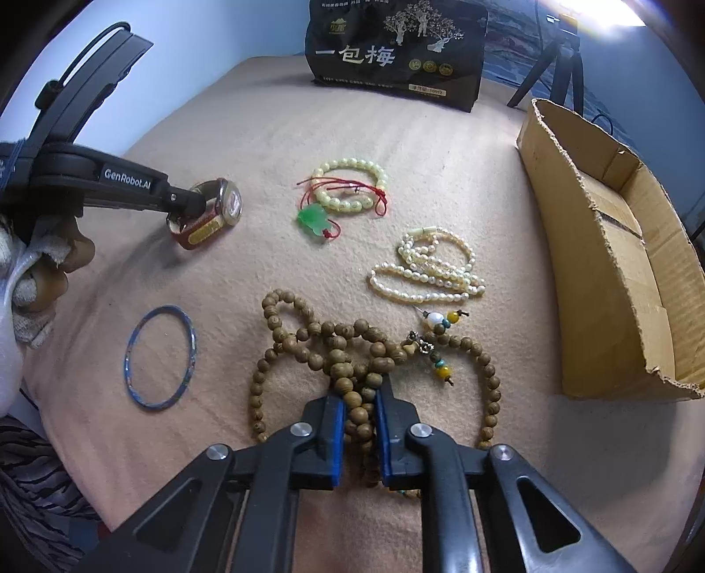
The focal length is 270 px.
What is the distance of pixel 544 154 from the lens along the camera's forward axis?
13.6cm

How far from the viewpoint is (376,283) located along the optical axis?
146 millimetres

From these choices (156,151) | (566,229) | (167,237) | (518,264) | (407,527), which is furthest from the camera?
(156,151)

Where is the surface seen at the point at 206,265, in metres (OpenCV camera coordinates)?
(-0.101, -0.028, 0.164)

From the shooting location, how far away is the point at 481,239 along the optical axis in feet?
0.519

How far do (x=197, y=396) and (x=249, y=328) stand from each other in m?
0.051

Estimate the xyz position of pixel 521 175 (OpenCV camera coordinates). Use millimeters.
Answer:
(150, -118, 188)

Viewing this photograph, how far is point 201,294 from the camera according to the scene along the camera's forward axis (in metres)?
0.155

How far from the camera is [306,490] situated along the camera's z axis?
0.348ft

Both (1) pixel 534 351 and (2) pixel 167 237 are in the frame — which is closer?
(1) pixel 534 351

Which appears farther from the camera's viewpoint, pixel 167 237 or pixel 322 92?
pixel 322 92

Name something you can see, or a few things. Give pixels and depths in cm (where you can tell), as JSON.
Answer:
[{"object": "tan blanket", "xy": [441, 146], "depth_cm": 20.6}, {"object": "pale jade bead bracelet", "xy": [353, 183]}, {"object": "wooden bead mala", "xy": [335, 353], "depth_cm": 11.8}, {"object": "pearl necklace", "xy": [434, 269]}, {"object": "thin blue bangle", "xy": [160, 358]}, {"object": "watch", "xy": [216, 214], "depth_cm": 15.2}]

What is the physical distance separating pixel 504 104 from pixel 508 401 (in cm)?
41.1

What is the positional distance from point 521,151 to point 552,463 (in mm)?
261

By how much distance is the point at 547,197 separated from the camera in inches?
5.75

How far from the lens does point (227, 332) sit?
0.469ft

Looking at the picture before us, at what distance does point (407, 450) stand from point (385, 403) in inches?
0.93

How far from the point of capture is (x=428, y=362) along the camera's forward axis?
12.9 centimetres
